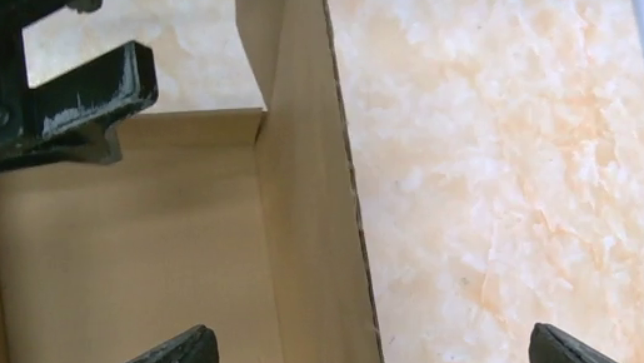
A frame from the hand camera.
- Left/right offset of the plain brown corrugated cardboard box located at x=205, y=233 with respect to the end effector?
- 0.130 m left
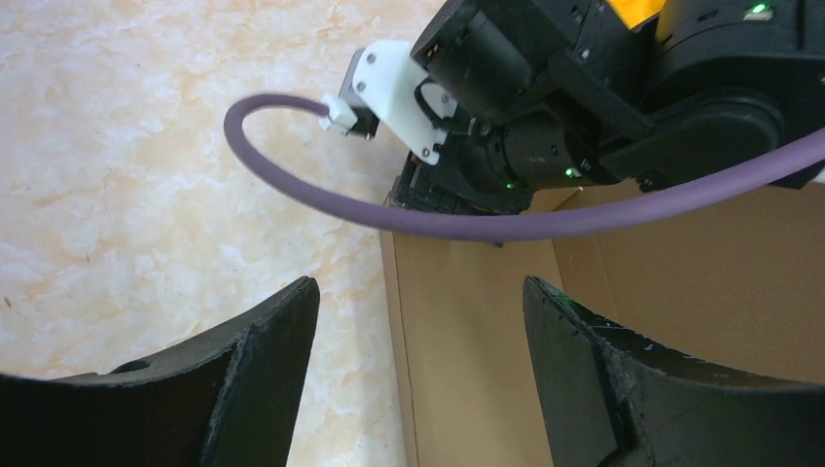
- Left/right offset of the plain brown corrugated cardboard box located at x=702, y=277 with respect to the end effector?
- 0.204 m right
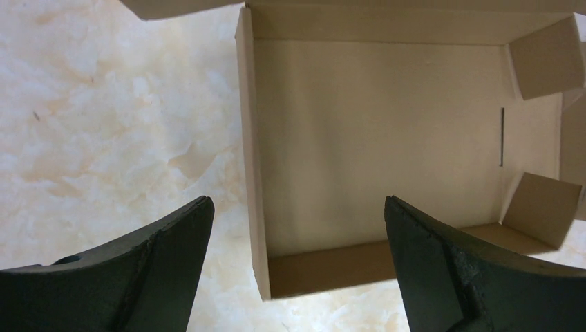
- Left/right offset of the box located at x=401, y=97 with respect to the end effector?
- 0.095 m right
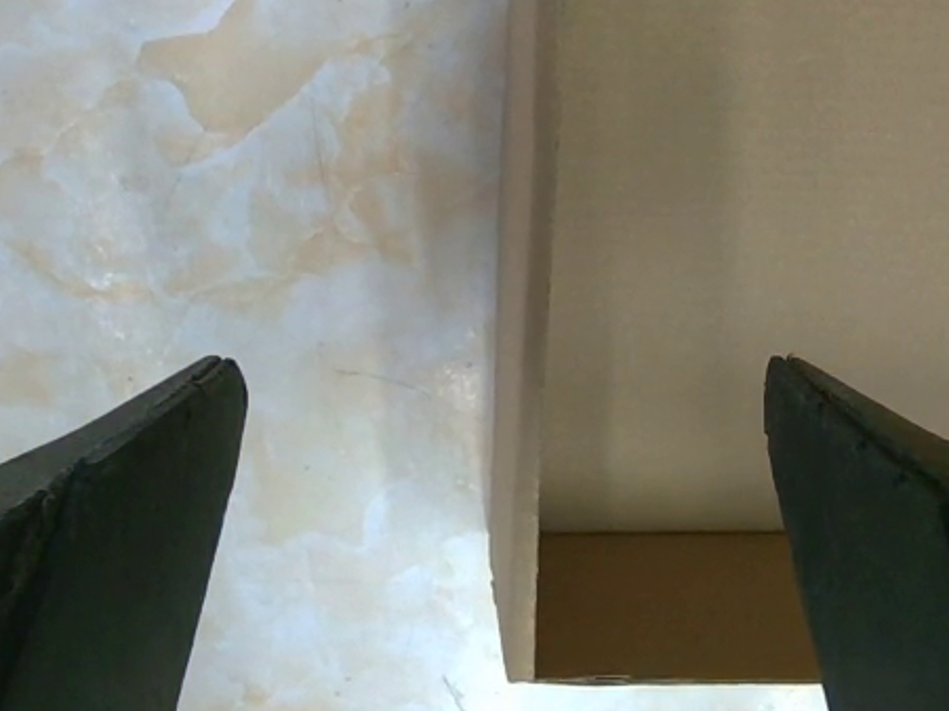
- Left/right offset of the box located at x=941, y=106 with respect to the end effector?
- 0.111 m right
